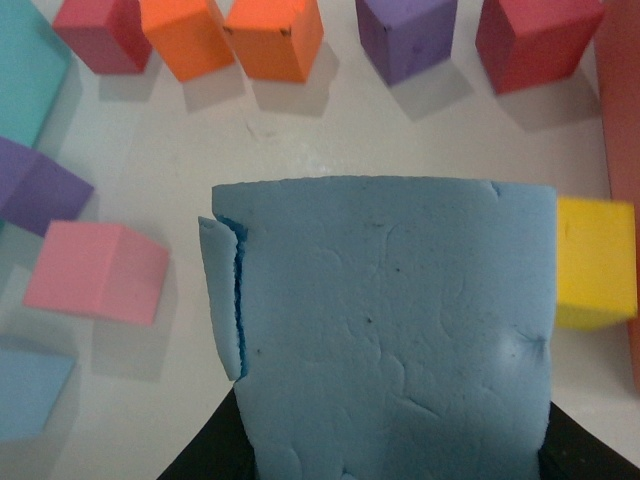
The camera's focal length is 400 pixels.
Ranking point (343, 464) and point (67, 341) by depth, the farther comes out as point (67, 341).
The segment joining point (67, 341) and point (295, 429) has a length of 13.2 inches.
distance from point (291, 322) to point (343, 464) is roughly 1.0 inches
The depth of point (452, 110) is 13.0 inches.
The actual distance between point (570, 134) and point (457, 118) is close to 3.3 inches.
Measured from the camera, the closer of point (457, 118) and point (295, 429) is point (295, 429).
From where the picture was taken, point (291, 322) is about 2.6 inches away.
